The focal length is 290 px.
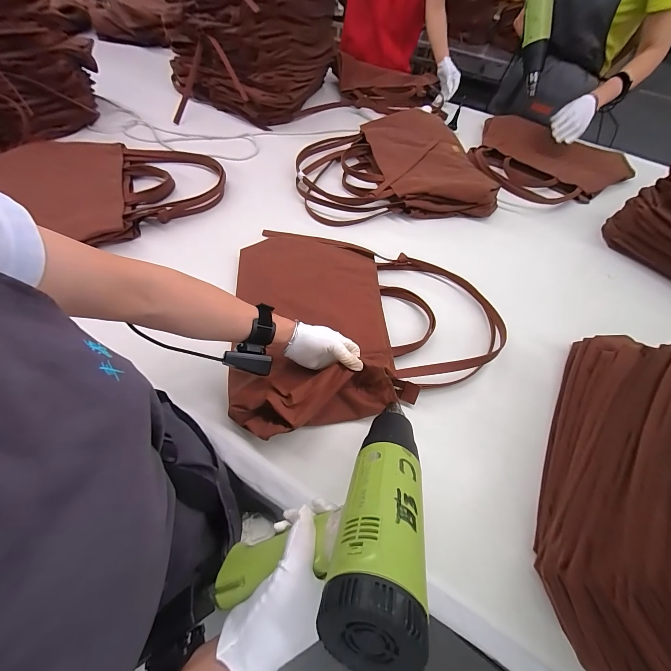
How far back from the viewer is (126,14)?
3.496 ft

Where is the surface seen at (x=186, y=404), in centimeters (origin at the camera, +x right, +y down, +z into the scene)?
(-24.5, 11.4, 47.5)

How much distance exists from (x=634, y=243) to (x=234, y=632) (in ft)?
3.313

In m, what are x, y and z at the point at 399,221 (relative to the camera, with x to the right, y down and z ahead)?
(0.164, -0.294, 0.740)

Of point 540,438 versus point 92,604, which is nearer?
point 92,604

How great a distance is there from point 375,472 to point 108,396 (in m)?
0.224

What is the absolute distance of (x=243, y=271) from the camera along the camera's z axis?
0.589m

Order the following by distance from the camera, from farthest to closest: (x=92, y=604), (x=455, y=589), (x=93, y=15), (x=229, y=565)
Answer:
1. (x=93, y=15)
2. (x=455, y=589)
3. (x=229, y=565)
4. (x=92, y=604)

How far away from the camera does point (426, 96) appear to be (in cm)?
105.6

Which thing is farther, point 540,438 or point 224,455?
point 540,438

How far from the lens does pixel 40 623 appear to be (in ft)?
0.465

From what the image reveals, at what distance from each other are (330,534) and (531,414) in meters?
0.457

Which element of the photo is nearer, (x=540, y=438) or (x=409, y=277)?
(x=540, y=438)

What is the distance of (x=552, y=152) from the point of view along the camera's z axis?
89.8 cm

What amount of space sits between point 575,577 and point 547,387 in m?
0.313

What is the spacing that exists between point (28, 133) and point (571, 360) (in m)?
1.356

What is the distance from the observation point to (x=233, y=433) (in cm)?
46.1

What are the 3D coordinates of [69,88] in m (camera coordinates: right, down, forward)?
(-0.716, -0.663, 0.773)

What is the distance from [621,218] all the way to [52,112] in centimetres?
148.6

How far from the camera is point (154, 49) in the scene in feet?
3.616

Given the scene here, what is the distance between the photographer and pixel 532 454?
499mm

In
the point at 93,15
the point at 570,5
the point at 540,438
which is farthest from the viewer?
the point at 93,15

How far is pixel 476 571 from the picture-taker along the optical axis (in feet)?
1.301
